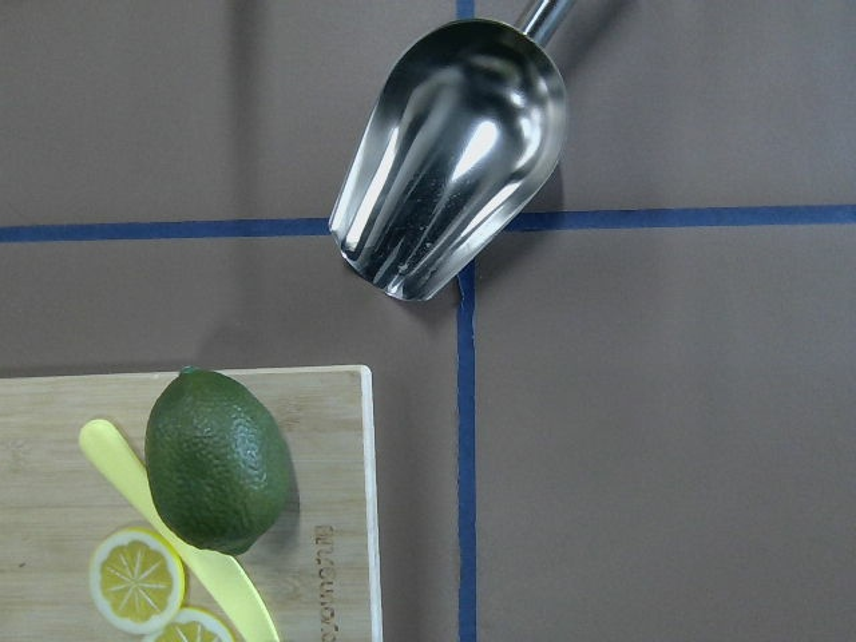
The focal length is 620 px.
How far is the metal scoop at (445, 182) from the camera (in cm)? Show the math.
Actual size ≈ 14.9 cm
Edge pixels: (399, 299), (509, 26)
Size in pixels = √((509 - 399)² + (299 - 26)²) = 294 px
Depth = focal length · actual size / size in pixels = 620 · 14.9 / 294 = 31.4 cm
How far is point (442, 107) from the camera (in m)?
0.325
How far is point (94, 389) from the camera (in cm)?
35.6
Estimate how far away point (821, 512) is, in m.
0.329
